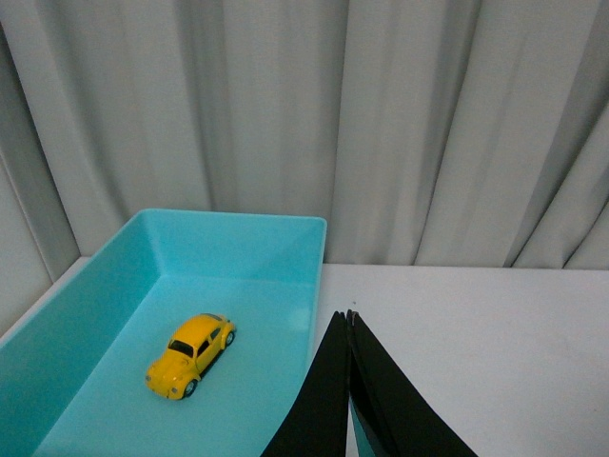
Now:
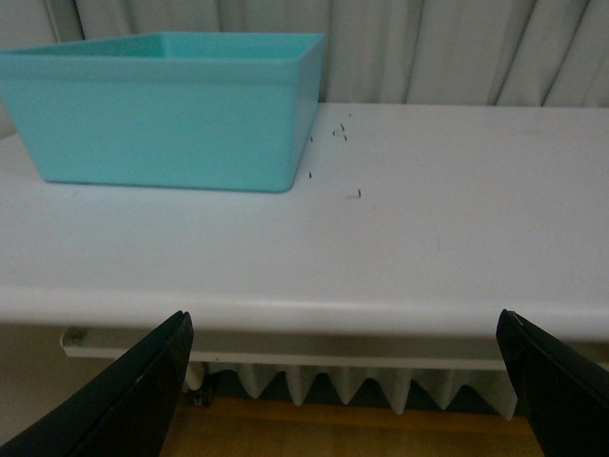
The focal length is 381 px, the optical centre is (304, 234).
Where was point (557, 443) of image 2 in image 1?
on the gripper
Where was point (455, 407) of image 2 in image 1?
hidden
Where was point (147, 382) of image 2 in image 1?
on the gripper
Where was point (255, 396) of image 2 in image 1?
hidden
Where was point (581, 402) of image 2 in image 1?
on the gripper
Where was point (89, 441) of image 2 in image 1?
on the gripper
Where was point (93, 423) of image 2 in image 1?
on the gripper
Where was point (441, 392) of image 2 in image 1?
hidden
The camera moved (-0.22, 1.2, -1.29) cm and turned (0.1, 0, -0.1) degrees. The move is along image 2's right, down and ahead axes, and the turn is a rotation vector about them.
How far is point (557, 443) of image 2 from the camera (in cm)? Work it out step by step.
Same point in image 1: it moves with the camera, so can't triangulate
Estimated depth ≈ 8.0 cm
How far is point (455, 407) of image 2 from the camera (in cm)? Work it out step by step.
Same point in image 1: hidden, so can't triangulate
Estimated depth ≈ 90.0 cm
